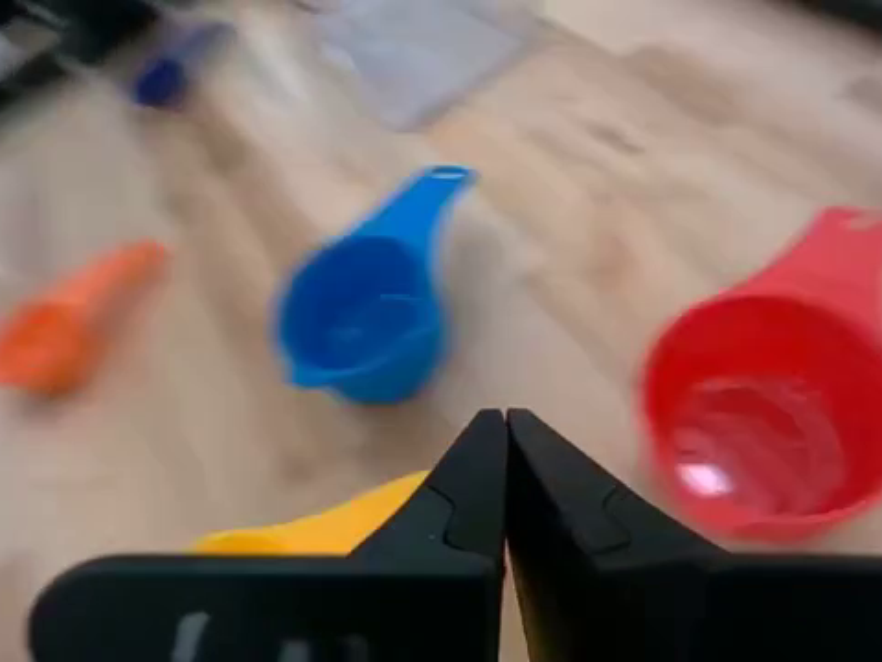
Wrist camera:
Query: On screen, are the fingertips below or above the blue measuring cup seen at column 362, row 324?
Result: Below.
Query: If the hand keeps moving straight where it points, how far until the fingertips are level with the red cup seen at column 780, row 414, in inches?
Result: 4.5
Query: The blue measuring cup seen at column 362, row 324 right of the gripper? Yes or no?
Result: No.
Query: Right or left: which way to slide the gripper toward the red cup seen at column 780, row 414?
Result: right
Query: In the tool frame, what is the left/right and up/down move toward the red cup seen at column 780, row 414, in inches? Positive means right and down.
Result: 4.8, 2.3
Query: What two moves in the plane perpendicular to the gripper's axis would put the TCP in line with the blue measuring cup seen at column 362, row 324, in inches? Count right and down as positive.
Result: -2.2, 2.0
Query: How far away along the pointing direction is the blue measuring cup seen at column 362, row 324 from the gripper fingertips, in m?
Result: 0.202
